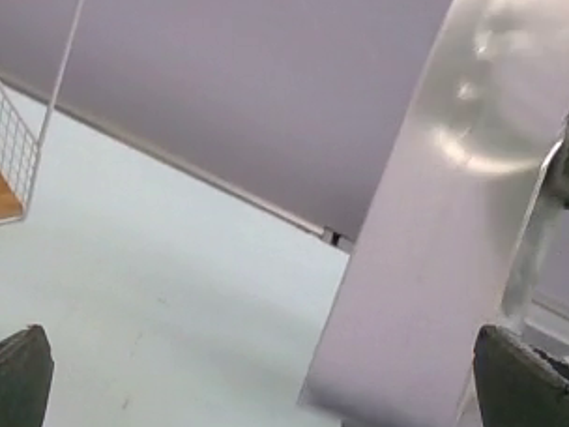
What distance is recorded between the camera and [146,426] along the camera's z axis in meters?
0.502

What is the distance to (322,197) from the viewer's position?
2.613 ft

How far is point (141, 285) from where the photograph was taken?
591 millimetres

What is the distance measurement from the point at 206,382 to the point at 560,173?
0.412 m

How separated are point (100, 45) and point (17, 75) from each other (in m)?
0.088

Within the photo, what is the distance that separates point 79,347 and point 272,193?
1.088 feet

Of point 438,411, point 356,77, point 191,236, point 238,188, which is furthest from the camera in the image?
point 238,188

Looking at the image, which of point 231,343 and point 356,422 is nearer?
point 356,422

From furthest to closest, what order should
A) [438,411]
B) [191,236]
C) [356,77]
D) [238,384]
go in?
1. [356,77]
2. [191,236]
3. [238,384]
4. [438,411]

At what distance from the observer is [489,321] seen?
16.2cm

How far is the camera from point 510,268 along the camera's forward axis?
16.4cm

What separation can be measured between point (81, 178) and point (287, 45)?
229mm

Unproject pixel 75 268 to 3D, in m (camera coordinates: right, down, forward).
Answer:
(-0.166, 0.044, 0.576)

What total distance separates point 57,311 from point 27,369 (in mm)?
424

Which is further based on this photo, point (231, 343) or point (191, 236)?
point (191, 236)

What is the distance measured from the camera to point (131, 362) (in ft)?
1.754

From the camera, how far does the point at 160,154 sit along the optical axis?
29.30 inches

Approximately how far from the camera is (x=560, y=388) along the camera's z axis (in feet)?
0.356

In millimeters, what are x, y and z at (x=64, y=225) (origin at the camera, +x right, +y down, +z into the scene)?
(-182, 11, 602)

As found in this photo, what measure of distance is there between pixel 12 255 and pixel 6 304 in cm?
4.9

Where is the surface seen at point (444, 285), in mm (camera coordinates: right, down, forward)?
(36, 17, 167)

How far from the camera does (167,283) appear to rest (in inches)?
23.83

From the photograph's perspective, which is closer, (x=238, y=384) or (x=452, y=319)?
(x=452, y=319)
